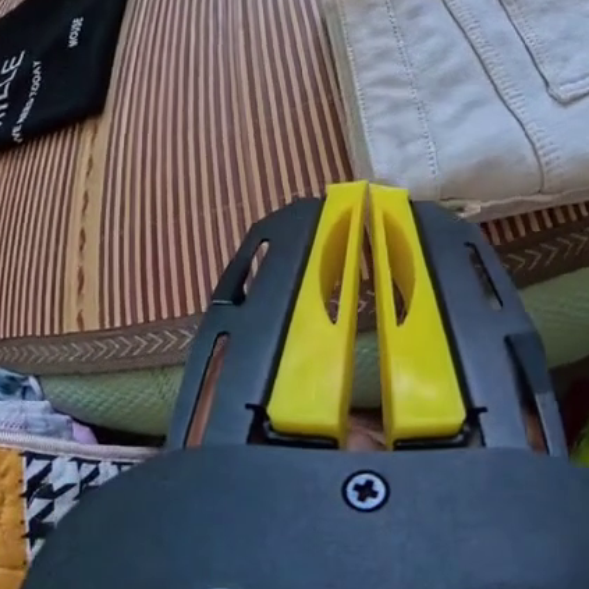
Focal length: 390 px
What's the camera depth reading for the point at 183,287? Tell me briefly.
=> 39.1 cm, roughly.
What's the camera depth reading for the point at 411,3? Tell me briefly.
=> 28.2 cm, roughly.
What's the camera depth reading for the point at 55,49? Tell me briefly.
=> 49.8 cm, roughly.
